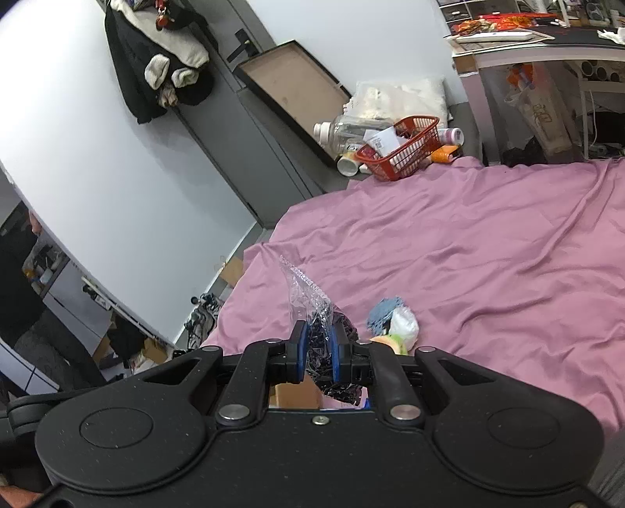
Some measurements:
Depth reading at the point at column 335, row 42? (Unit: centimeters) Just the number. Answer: 81.4
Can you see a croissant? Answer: no
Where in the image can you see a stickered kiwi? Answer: no stickered kiwi in view
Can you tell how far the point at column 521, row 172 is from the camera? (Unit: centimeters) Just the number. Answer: 40.6
